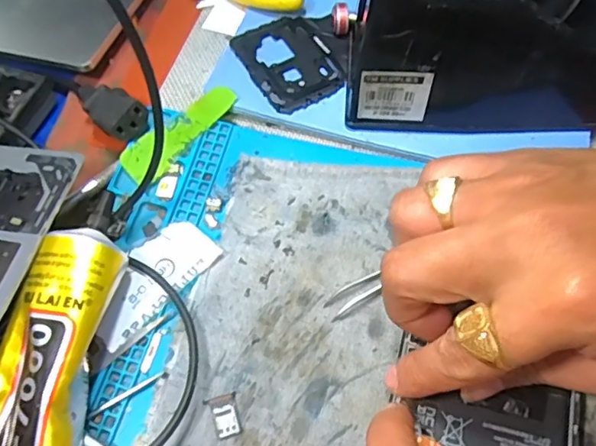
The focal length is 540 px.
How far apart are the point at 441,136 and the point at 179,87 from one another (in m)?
0.16

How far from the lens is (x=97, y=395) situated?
0.788ft

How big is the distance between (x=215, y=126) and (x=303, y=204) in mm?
67

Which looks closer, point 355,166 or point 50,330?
point 50,330

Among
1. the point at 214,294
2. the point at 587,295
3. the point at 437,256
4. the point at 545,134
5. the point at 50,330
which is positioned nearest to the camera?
the point at 587,295

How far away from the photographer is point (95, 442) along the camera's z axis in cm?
22.5

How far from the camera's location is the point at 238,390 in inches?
9.37

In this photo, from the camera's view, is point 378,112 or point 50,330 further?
point 378,112

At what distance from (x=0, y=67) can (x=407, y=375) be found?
0.29 meters

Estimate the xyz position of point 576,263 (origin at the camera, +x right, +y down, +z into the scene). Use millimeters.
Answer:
(86, 12, 167)

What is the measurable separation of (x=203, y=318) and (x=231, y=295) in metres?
0.02

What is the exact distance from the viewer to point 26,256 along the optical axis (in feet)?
0.78

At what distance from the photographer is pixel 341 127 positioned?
0.29 meters

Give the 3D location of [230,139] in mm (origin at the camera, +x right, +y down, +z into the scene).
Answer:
(-37, -45, 293)

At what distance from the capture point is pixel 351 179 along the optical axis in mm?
279

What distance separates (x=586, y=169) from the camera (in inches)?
7.60

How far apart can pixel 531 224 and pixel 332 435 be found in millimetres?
120

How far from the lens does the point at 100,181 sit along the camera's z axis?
11.33 inches

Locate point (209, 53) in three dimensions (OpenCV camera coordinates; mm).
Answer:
(-55, -105, 335)

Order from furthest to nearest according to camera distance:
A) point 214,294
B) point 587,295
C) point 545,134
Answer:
1. point 545,134
2. point 214,294
3. point 587,295

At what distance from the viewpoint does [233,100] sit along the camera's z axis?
0.988 feet

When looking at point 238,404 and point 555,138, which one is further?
point 555,138

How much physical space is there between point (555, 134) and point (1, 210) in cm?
27.8
